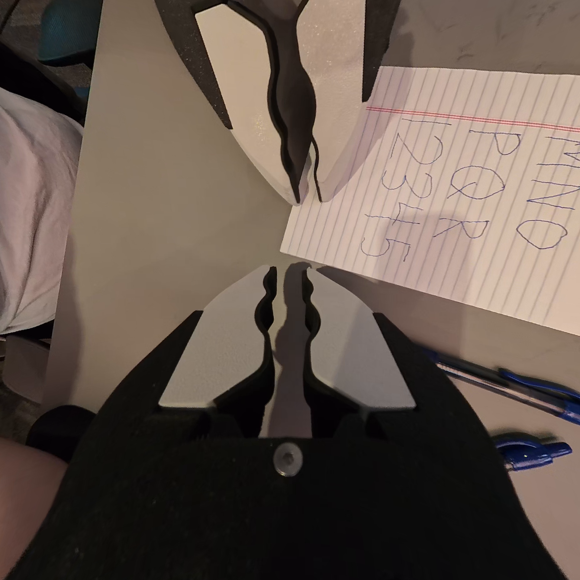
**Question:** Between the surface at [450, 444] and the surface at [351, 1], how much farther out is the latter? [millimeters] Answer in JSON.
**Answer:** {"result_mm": 35}

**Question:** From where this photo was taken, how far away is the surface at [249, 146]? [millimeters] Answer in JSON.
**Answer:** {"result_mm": 129}

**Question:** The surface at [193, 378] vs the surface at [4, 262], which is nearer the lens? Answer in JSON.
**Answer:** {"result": "surface at [193, 378]"}

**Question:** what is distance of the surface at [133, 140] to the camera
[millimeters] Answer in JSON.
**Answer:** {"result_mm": 209}

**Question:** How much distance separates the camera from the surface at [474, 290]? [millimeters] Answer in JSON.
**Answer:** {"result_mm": 141}

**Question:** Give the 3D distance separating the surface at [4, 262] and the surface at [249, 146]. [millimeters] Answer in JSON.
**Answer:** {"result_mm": 355}

